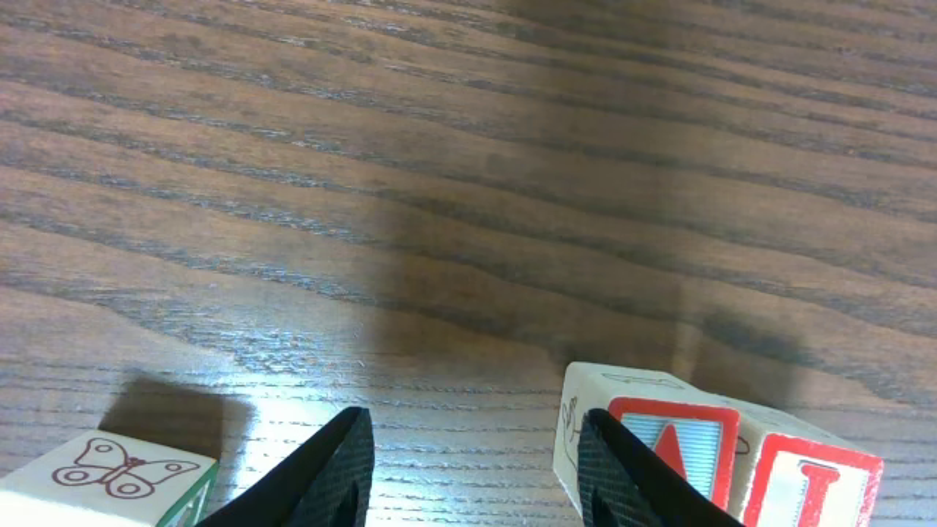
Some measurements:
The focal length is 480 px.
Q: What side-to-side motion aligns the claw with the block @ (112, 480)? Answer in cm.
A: 7.3 centimeters to the left
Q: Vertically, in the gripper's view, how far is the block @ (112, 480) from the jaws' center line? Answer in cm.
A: 1.0 centimeters down
